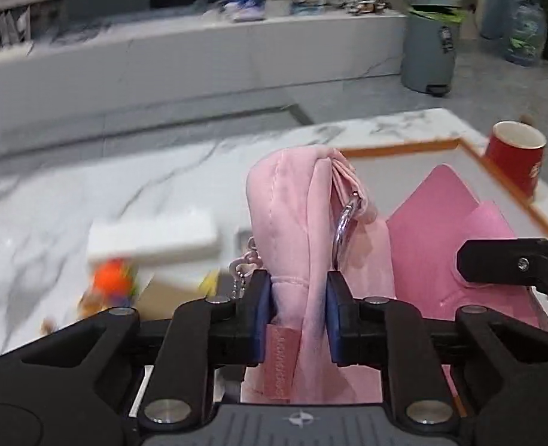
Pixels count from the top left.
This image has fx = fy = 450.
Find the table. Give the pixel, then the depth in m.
(58, 194), 0.611 metres

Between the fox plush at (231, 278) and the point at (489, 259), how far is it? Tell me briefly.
The camera can't see the fox plush from here.

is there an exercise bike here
Nope.

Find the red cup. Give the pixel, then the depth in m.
(516, 157), 0.516 metres

